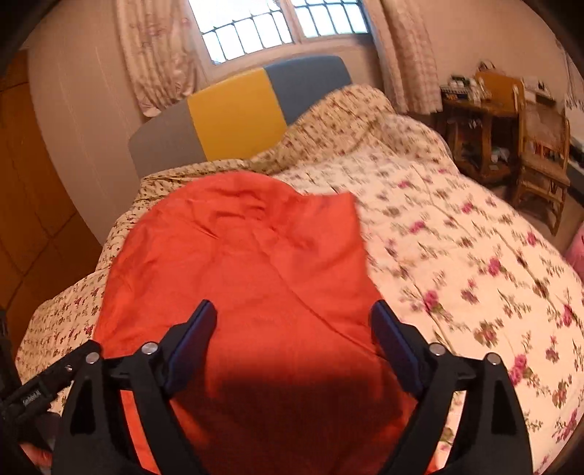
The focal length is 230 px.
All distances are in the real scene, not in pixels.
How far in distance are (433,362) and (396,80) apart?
1334 mm

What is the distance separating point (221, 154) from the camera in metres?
0.887

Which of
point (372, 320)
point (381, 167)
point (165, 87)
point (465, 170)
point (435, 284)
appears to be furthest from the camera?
point (465, 170)

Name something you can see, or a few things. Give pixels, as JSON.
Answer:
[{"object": "orange puffer jacket", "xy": [252, 263]}]

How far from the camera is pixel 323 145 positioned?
0.898 m

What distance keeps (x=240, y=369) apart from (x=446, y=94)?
1.624 meters

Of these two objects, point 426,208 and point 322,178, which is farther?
point 322,178

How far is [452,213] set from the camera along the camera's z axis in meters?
0.249

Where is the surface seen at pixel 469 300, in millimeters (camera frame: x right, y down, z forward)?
(167, 53, 156)

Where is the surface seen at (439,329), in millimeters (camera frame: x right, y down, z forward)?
(126, 73, 151)

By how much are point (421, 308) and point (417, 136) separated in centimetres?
66.2

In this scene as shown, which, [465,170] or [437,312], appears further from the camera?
[465,170]

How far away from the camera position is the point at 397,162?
401mm

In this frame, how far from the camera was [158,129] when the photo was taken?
2.701ft

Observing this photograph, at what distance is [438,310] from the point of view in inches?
6.48

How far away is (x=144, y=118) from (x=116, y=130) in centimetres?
23.3

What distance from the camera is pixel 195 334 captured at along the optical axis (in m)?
0.085

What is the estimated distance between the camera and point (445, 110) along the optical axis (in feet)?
3.282
